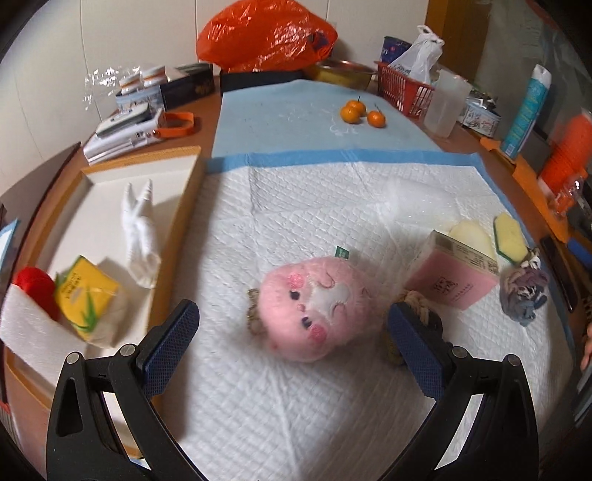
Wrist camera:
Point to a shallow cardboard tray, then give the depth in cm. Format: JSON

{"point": [185, 222], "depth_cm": 18.4}

